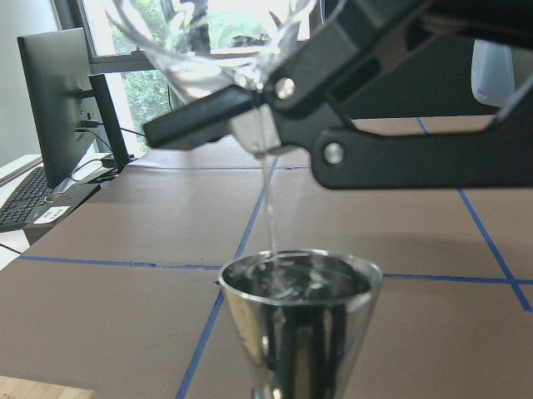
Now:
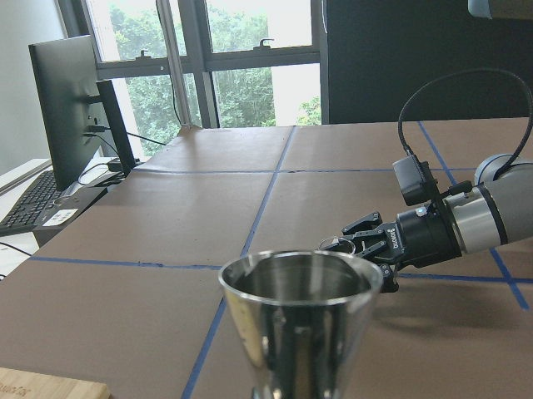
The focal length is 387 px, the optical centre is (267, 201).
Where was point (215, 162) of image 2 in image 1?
[210, 158]
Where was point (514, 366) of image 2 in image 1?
[518, 372]
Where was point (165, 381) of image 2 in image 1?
[156, 387]
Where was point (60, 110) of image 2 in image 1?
[51, 104]
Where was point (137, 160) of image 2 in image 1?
[132, 156]
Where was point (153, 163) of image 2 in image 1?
[148, 159]
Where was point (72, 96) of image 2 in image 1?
[63, 91]
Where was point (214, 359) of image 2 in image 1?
[207, 364]
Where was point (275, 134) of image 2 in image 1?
hidden
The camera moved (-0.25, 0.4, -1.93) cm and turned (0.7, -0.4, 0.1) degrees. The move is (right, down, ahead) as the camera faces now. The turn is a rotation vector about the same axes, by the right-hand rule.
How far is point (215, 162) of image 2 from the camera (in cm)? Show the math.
In image 1: (210, 158)
Lens distortion: small
With the camera's turn undone = (210, 158) rotated by (-0.7, 0.4, -0.1) degrees = (213, 163)
Shift in x = 213 - 215 = -2 px, too small to triangulate
Estimated depth: about 107.4 cm
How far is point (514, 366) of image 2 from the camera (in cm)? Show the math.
In image 1: (518, 372)
Lens distortion: small
With the camera's turn undone = (518, 372) rotated by (-0.7, 0.4, -0.1) degrees = (524, 378)
Shift in y = 378 - 366 = 12 px
Pixels from centre = 378 - 201 = 177 px
Depth = (focal length * move down - pixels from centre * move ahead) / shift = (387 * 0.4 - 177 * (-1.93)) / 12 = (154.8 - (-341.61)) / 12 = 496.41 / 12 = 41.4 cm
